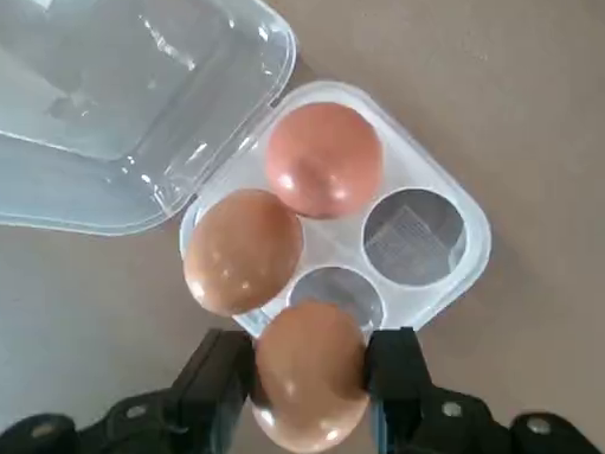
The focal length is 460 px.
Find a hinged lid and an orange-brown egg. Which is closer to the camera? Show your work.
Hinged lid: pixel (89, 90), depth ≈ 16.0 cm
Orange-brown egg: pixel (308, 370), depth ≈ 12.5 cm
Depths: 12.5 < 16.0
Closer to the camera: orange-brown egg
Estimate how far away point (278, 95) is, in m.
0.17
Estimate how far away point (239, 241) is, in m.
0.17
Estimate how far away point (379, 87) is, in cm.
20.0
